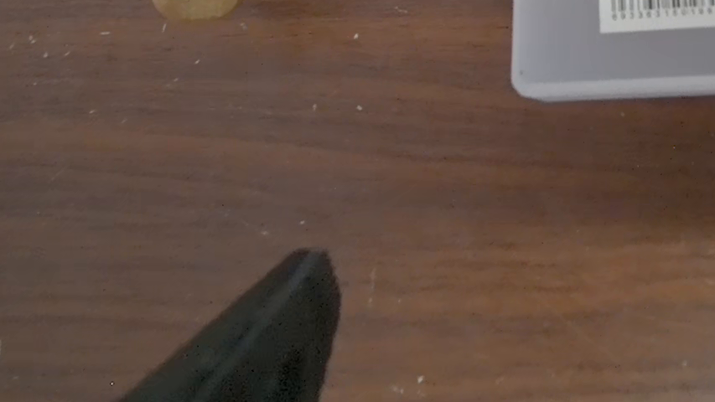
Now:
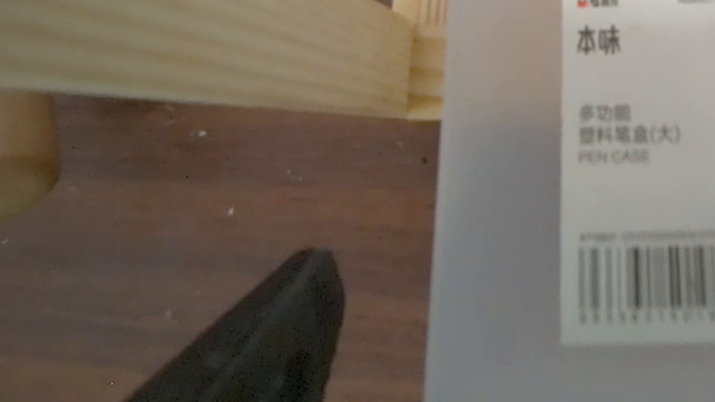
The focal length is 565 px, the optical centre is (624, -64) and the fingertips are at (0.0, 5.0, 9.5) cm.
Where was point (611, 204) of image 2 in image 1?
out of view
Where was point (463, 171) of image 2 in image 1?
out of view
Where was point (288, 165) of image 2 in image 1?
[396, 3]
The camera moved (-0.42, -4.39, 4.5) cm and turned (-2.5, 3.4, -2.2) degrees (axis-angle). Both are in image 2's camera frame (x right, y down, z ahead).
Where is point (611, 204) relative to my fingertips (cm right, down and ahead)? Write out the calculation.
In image 1: out of view, so can't triangulate
Depth by eye ~ 9.1 cm
Right of the camera ~ -0.2 cm
Down from the camera ~ 4.0 cm
From the fingertips = (right, down, depth) - fingertips = (-0.2, 4.0, 9.1) - (0.0, 5.0, 9.5) = (-0.2, -1.0, -0.4) cm
Is that point where the fingertips would close? maybe
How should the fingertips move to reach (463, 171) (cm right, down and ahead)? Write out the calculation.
In image 1: out of view, so can't triangulate
Depth by eye ~ 9.5 cm
Right of the camera ~ -2.7 cm
Down from the camera ~ 3.7 cm
From the fingertips = (right, down, depth) - fingertips = (-2.7, 3.7, 9.5) - (0.0, 5.0, 9.5) = (-2.7, -1.3, 0.0) cm
Is that point where the fingertips would close? maybe
